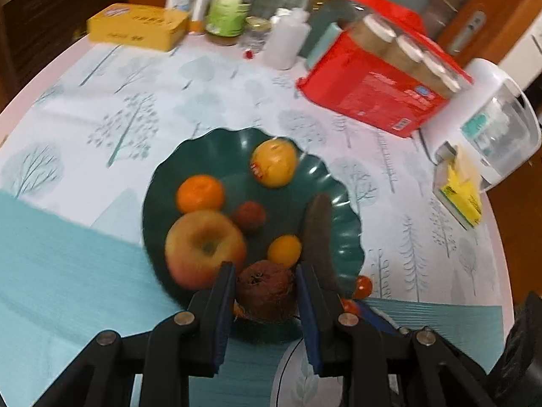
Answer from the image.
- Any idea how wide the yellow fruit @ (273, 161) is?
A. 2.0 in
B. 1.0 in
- A
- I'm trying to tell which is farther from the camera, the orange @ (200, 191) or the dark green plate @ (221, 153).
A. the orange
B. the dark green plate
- B
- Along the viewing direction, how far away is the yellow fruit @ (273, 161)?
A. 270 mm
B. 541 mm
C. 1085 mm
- A
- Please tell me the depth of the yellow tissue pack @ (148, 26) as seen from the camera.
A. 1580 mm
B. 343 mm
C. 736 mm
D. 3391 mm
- B
